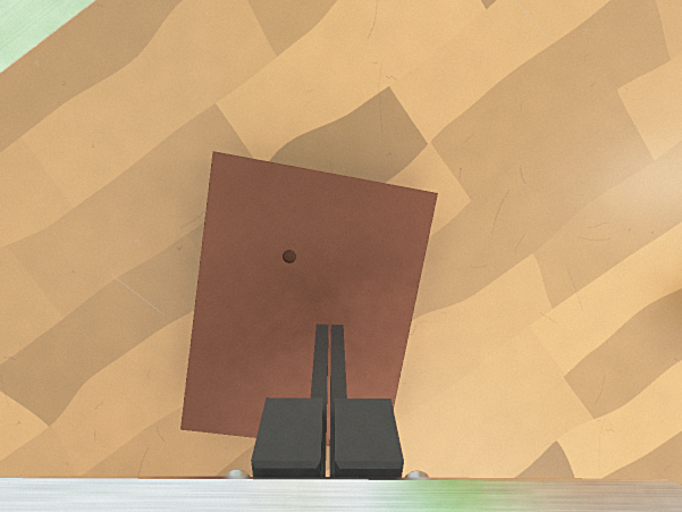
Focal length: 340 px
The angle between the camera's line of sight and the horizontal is 83 degrees.
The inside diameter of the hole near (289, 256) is 0.6 cm.
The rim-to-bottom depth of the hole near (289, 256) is 0.6 cm.
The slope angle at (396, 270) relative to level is 0 degrees.
